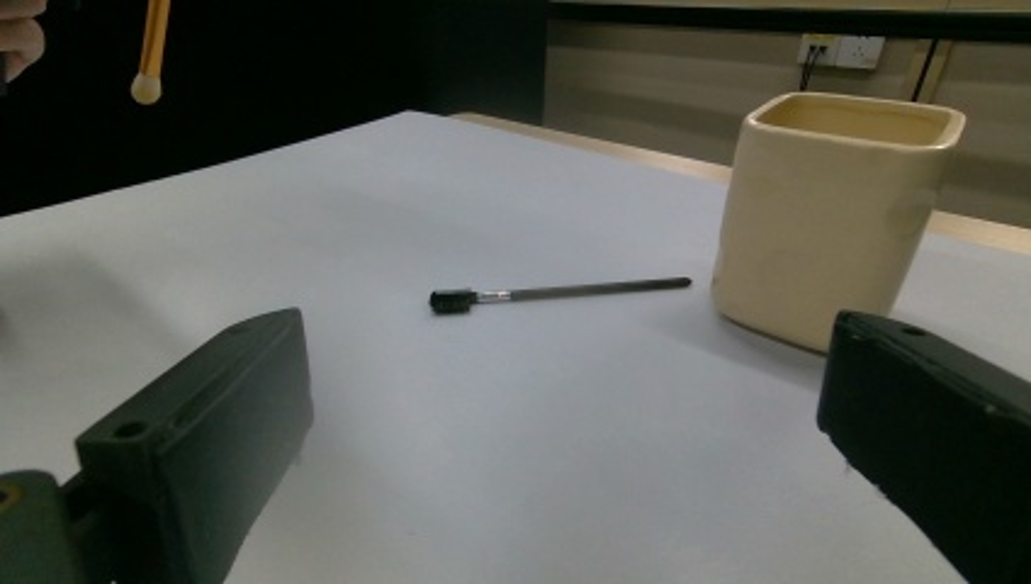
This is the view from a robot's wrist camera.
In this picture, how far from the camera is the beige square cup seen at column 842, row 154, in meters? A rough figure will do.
about 0.22 meters
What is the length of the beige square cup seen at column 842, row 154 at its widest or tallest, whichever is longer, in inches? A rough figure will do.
about 5 inches
